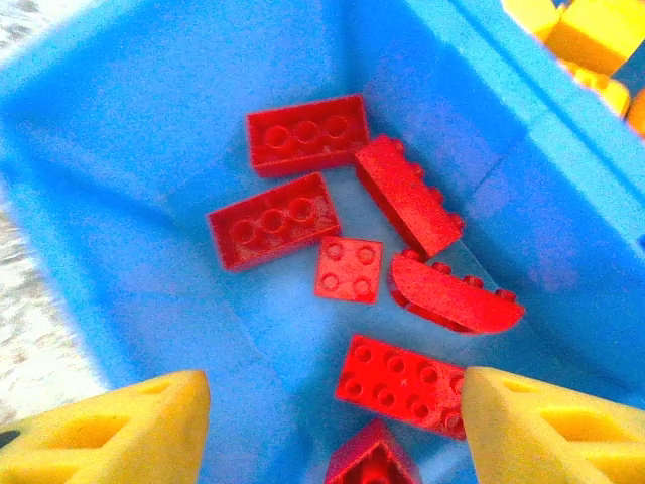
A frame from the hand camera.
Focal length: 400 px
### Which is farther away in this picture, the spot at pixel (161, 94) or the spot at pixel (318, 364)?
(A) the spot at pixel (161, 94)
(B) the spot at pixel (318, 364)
B

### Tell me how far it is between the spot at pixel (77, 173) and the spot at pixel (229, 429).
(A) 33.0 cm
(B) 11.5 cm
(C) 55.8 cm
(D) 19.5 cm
B

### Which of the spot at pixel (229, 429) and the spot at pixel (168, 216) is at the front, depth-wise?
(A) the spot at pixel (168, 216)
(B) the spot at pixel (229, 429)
B

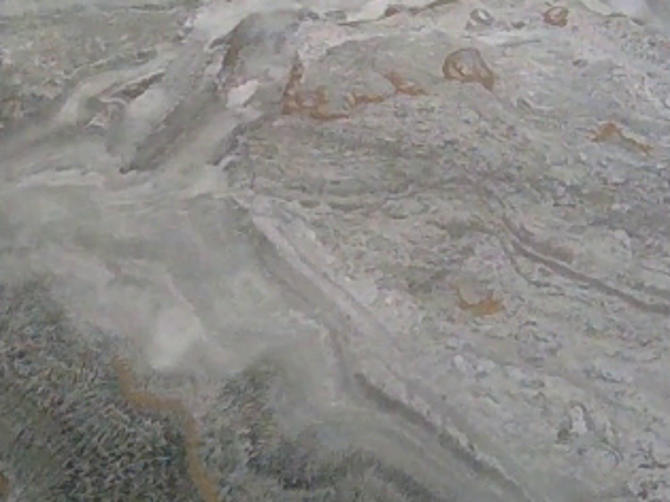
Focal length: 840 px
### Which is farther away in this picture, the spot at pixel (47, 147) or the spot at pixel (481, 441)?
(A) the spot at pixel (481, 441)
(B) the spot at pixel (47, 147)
B

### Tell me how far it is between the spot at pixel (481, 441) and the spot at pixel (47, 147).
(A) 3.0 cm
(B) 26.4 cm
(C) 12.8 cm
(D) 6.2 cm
C

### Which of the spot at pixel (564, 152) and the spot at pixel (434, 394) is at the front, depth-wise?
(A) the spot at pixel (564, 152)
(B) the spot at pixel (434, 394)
B

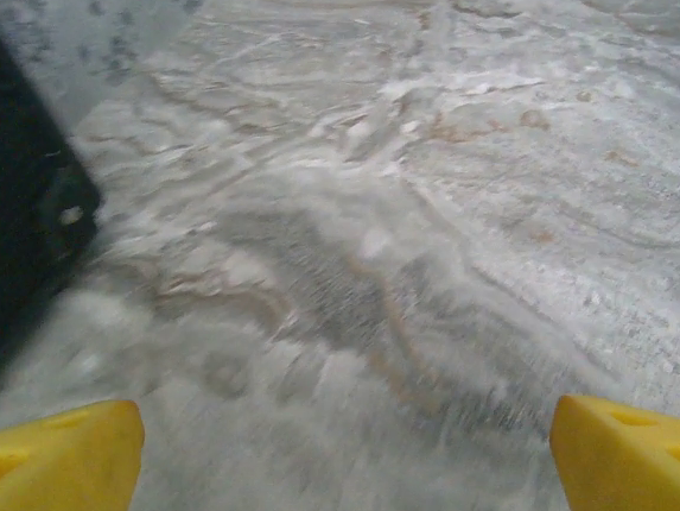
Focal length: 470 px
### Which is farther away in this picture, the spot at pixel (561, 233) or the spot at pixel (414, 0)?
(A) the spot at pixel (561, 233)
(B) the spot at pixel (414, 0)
B

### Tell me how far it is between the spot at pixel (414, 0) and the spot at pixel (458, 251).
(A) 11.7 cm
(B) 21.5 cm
B

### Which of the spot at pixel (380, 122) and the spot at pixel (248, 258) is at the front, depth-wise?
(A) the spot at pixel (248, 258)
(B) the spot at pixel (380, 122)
A

